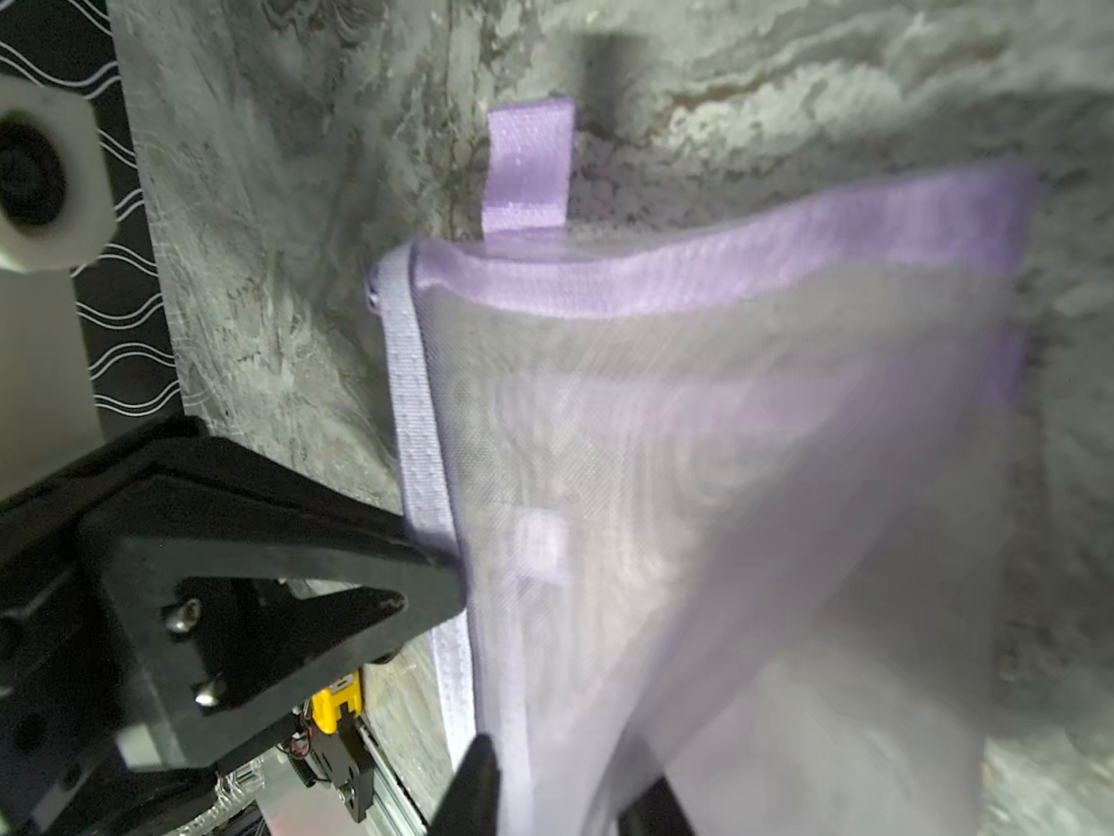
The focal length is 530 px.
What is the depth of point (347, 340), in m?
0.212
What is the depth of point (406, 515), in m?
0.136
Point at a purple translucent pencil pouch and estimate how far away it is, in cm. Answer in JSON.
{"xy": [781, 425], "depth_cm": 9.2}
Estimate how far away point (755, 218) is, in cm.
9.2
